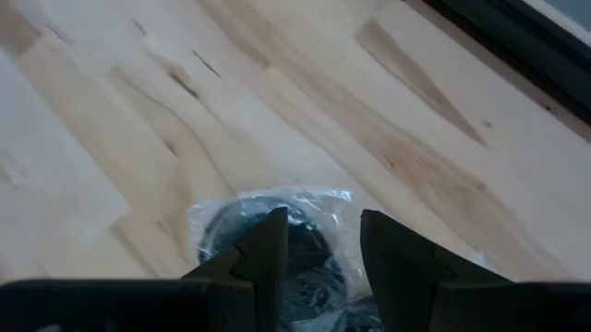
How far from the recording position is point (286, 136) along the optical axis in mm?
189

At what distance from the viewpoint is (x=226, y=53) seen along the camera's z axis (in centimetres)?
20.4

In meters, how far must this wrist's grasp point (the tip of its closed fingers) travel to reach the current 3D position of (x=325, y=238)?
0.07

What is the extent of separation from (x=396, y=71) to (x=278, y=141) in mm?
86

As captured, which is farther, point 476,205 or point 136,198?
point 136,198

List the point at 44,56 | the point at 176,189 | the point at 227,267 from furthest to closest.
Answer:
the point at 44,56 → the point at 176,189 → the point at 227,267

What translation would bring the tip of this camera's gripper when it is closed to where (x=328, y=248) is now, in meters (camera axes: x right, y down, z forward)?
(0.008, 0.029, 0.064)

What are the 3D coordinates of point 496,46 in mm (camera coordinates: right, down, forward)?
(120, -73, 179)

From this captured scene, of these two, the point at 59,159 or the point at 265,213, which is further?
the point at 59,159

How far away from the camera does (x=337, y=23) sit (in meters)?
0.20

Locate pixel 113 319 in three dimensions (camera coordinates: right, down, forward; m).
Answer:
(-0.022, 0.019, 0.036)

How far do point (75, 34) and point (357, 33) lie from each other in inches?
8.26

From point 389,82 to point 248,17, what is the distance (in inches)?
4.18

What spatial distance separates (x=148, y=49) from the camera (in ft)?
0.70

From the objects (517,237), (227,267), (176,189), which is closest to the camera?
(227,267)

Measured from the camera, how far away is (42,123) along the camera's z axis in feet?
0.71

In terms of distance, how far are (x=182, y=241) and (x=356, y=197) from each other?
4.41 inches

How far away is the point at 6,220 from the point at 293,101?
21.6cm

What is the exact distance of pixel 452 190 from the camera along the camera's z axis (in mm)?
171

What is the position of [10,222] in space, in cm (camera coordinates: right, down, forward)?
(-19.9, 3.8, 20.7)

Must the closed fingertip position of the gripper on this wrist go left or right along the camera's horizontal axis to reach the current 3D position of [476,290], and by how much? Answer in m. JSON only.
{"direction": "right", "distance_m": 0.018}

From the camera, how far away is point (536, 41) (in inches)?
6.57

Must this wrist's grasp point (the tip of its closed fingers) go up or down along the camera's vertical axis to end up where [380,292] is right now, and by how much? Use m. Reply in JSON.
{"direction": "down", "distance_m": 0.018}

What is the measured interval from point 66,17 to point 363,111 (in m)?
0.24

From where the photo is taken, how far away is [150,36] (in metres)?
0.21

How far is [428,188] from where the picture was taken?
0.17 meters

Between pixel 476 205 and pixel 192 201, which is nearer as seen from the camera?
pixel 476 205
